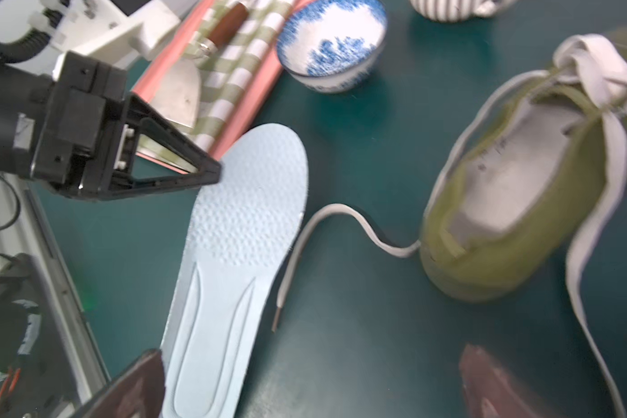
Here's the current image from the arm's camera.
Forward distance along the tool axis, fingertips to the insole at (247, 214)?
0.158 m.
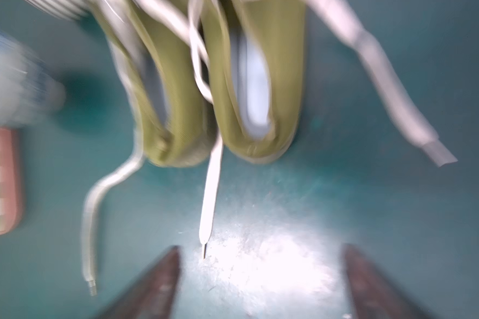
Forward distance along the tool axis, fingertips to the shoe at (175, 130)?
0.096 m.
